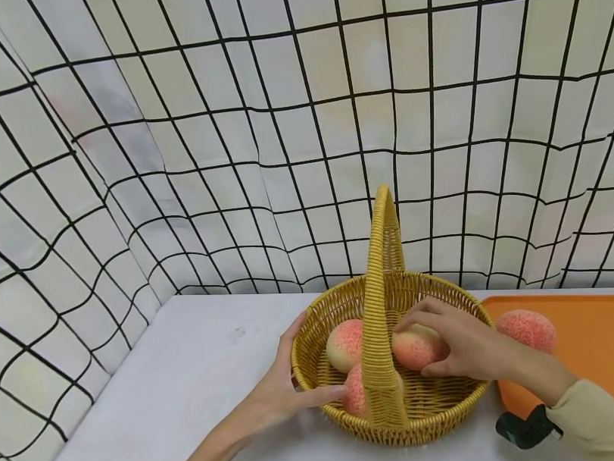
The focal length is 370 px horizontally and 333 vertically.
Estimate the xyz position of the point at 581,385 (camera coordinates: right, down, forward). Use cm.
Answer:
(24.0, 15.1, 28.7)

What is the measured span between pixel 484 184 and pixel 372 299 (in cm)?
33.7

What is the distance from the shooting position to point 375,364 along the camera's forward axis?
0.277 m

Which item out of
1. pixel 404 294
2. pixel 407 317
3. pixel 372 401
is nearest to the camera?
pixel 372 401

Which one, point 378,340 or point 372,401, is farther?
point 372,401

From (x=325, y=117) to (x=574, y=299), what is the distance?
1.581 feet

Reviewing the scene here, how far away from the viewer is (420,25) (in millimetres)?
401

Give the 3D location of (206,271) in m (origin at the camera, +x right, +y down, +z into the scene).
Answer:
(-0.182, 0.085, 0.711)

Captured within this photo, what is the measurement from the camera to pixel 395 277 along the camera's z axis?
1.766ft

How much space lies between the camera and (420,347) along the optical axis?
42.4 centimetres

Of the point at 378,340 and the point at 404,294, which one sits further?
the point at 404,294

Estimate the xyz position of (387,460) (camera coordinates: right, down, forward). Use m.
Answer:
(0.089, 0.285, 0.390)

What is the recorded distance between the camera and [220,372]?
539 mm

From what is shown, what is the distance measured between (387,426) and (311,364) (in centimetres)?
16.6

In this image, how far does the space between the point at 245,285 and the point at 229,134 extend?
1.070ft

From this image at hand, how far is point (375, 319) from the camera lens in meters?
0.271

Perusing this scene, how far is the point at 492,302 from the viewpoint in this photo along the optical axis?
0.519 meters

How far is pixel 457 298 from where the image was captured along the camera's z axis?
0.484m

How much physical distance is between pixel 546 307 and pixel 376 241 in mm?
386

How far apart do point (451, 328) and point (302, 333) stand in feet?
0.645

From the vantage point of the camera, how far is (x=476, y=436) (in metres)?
0.391

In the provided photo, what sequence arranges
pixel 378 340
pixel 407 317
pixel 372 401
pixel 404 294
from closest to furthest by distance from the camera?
1. pixel 378 340
2. pixel 372 401
3. pixel 407 317
4. pixel 404 294

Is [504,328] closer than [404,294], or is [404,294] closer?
[504,328]
